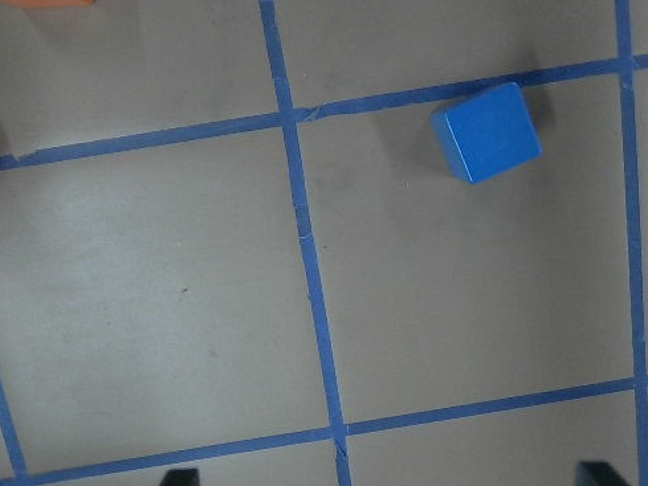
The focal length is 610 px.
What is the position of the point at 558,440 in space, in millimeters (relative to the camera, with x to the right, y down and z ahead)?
(186, 157, 478)

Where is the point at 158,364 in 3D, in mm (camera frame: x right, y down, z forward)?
(-124, 92, 462)

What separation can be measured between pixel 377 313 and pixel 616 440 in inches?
8.74

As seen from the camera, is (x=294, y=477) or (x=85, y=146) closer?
(x=85, y=146)

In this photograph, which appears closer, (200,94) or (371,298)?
(200,94)

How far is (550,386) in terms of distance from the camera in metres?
0.470

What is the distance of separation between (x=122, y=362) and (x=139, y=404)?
0.036 meters

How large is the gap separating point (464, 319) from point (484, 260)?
0.048m

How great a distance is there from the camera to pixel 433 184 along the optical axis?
0.439 m

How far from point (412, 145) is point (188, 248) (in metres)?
0.177

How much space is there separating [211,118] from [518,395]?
12.23 inches

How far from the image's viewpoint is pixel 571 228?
0.446 meters

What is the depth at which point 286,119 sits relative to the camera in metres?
0.429

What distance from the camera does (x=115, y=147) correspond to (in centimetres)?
43.2

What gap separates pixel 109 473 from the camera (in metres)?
0.478

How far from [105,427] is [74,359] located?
0.058m

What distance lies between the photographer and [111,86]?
0.424m

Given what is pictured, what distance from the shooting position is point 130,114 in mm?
427

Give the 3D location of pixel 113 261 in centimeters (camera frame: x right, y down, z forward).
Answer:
(-15.2, 1.3, 44.7)

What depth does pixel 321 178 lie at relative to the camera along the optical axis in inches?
17.20
